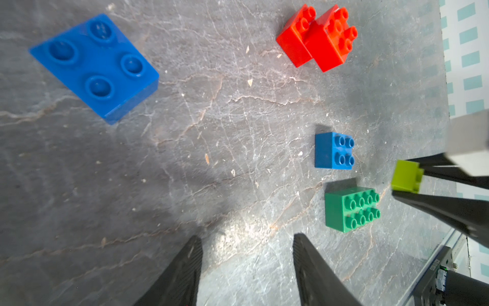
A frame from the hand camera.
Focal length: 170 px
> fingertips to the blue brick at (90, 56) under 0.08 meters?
Nope.
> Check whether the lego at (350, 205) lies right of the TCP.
Yep.
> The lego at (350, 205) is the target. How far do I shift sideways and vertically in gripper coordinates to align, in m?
0.099 to the right; 0.029 down
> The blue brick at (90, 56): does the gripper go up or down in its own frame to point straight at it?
up
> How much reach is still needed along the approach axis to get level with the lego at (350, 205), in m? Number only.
0.058
